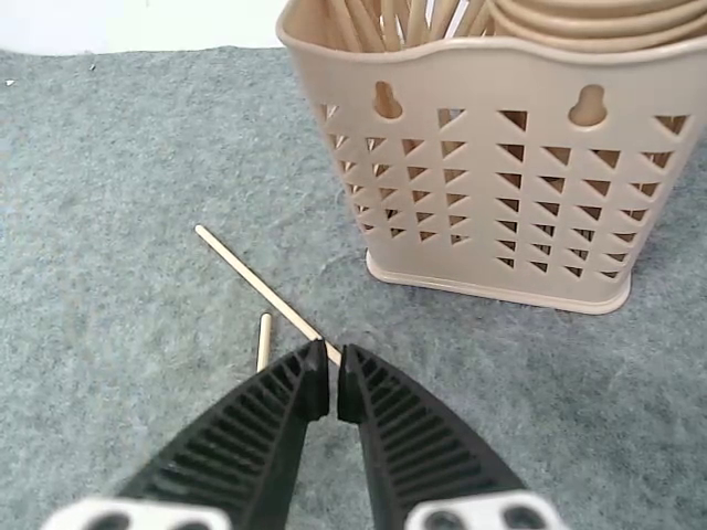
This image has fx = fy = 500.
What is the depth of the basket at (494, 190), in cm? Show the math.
Real size ≈ 13.3 cm
Edges: (328, 144), (676, 178)
Size in the image = √((676 − 328)² + (178 − 144)²) = 350 px
Depth = focal length × real size / size in the image = 500 × 13.3 / 350 = 19.0 cm
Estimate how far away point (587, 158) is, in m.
0.176
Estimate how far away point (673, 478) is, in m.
0.215
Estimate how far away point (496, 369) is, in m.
0.256
